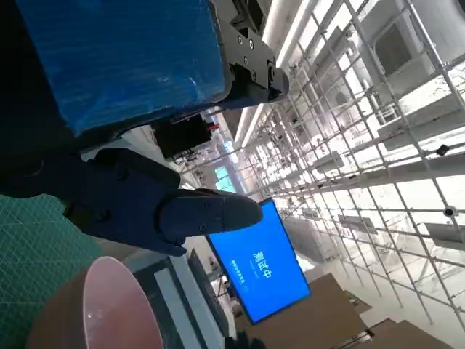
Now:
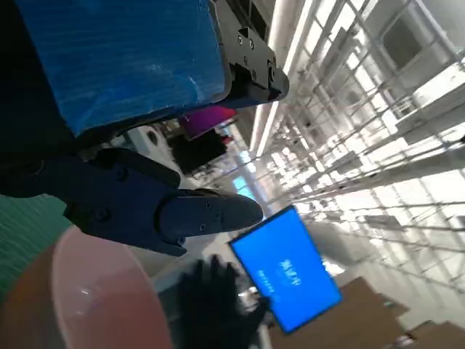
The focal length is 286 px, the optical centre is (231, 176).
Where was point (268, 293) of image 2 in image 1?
[239, 284]
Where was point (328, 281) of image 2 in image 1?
[299, 275]
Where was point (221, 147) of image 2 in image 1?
[206, 134]
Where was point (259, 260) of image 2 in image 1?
[234, 251]
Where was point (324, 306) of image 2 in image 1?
[292, 300]
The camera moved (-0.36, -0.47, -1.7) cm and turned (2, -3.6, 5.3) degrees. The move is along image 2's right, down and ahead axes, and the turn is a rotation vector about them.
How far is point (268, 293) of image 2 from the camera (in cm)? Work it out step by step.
Match in image 1: (239, 284)
Lens distortion: small
With the camera's turn undone = (239, 284) rotated by (-2, 3.6, -5.3) degrees = (268, 294)
Parallax in y = 294 − 293 = 1 px, too small to triangulate
Depth ≈ 125.9 cm
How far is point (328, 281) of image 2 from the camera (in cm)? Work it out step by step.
Match in image 1: (299, 275)
Lens distortion: small
With the camera's turn undone = (299, 275) rotated by (-2, 3.6, -5.3) degrees = (329, 280)
Parallax in x = 329 − 328 = 1 px, too small to triangulate
Depth ≈ 126.3 cm
